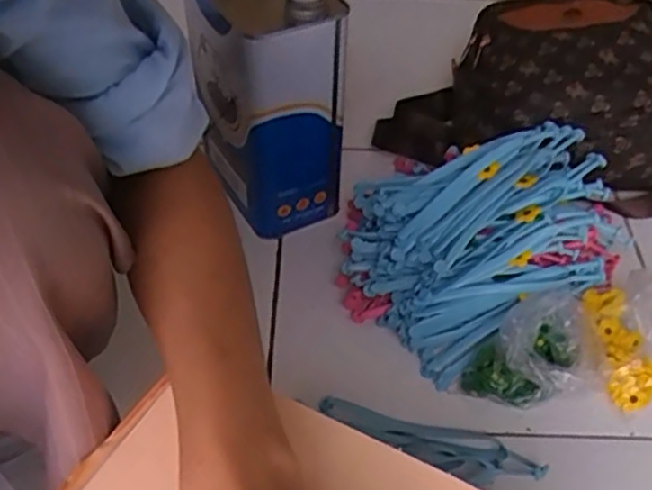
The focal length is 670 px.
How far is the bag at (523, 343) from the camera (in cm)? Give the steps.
Endpoints: (460, 374), (596, 374)
Actual size ≈ 12.4 cm
Size in pixels = 596 - 460 = 136 px
Distance = focal length × actual size / size in pixels = 670 × 12.4 / 136 = 61.1 cm
